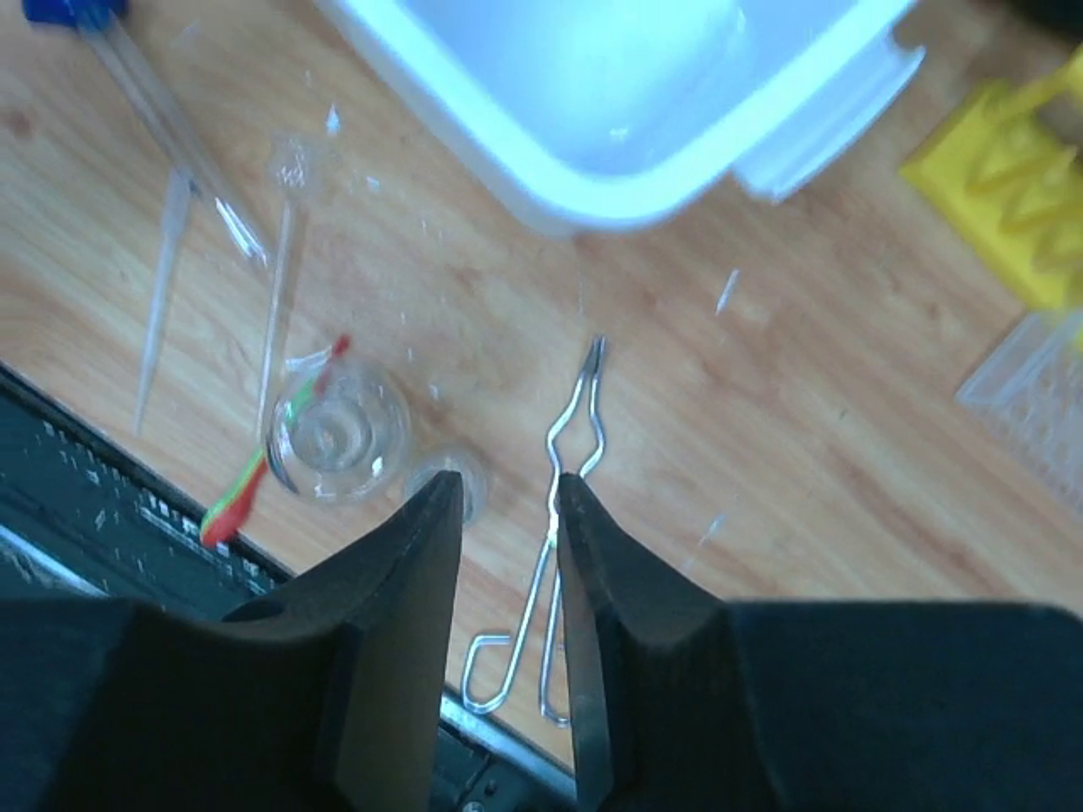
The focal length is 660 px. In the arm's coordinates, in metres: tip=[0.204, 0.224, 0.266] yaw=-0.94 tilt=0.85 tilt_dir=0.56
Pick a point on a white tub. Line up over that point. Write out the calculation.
White tub: at (596, 114)
Where the gripper would land: (491, 427)
Offset right in the image ≈ 0.062 m
Offset up in the image ≈ 0.186 m
Image right, in the arm's axes = (cos(yaw), sin(yaw)) = (cos(-0.94), sin(-0.94)) = (0.590, -0.808)
Image up, in the arm's axes = (-sin(yaw), cos(yaw)) = (0.808, 0.590)
Move = offset right × image right + offset up × image up = 0.062 × (0.590, -0.808) + 0.186 × (0.808, 0.590) = (0.187, 0.060) m
Target = tip + move = (0.204, 0.224) + (0.187, 0.060) = (0.391, 0.284) m
Length of the move = √(0.187² + 0.060²) = 0.196 m
Lined up to begin with (within 0.02 m)? 0.196 ≥ 0.02, so no
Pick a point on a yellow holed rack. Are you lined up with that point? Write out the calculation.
Yellow holed rack: at (994, 170)
Where the gripper would land: (491, 427)
Offset right in the image ≈ 0.305 m
Offset up in the image ≈ 0.158 m
Image right, in the arm's axes = (cos(yaw), sin(yaw)) = (cos(-0.94), sin(-0.94)) = (0.590, -0.808)
Image up, in the arm's axes = (-sin(yaw), cos(yaw)) = (0.808, 0.590)
Move = offset right × image right + offset up × image up = 0.305 × (0.590, -0.808) + 0.158 × (0.808, 0.590) = (0.308, -0.153) m
Target = tip + move = (0.204, 0.224) + (0.308, -0.153) = (0.512, 0.071) m
Length of the move = √(0.308² + (-0.153)²) = 0.344 m
Lined up (within 0.02 m)? 0.344 ≥ 0.02, so no
